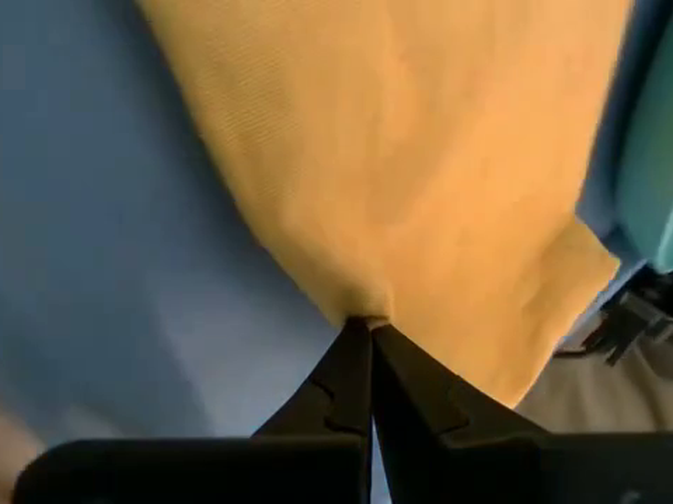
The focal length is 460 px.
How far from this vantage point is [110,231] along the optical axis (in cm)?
7.7

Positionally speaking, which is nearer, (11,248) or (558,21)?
(11,248)

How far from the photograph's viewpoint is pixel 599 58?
14.2 centimetres

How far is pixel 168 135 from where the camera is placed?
76 mm

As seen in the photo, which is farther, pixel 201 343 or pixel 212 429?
pixel 212 429

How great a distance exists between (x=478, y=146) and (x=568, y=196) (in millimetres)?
76

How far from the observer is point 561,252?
20.1 cm

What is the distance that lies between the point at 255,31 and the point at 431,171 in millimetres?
62

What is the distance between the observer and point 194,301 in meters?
0.098

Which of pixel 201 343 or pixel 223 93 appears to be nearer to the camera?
pixel 223 93

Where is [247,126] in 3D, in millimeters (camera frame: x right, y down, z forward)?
(-16, -23, 82)

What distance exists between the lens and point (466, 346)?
0.187m

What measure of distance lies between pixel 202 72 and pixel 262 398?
9.6 centimetres

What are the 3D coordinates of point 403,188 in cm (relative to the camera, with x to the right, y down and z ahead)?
(1.7, -1.6, 11.8)

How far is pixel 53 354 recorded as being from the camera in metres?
0.082

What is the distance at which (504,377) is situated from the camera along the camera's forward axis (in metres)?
0.210

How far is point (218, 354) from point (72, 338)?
3.7cm

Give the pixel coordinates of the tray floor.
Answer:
(37,210)
